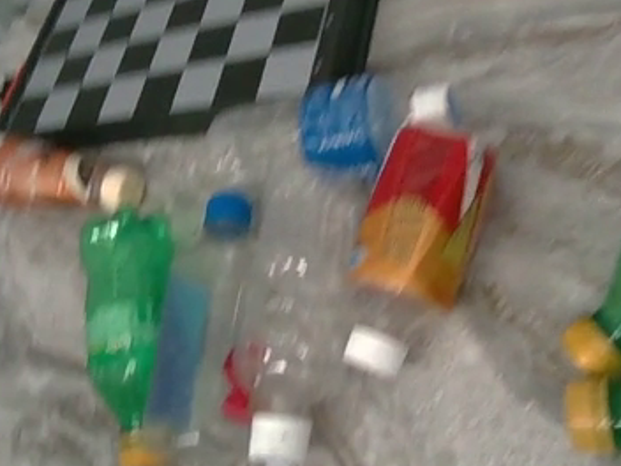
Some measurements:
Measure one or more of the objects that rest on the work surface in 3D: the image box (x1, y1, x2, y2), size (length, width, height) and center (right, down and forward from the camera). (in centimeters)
- red juice carton: [351, 85, 496, 309]; [12.3, 5.5, 6.4]; [7.3, -1.7, 38.0] cm
- clear plastic bottle: [342, 291, 436, 380]; [3.9, 3.6, 4.7]; [4.3, 5.8, 36.8] cm

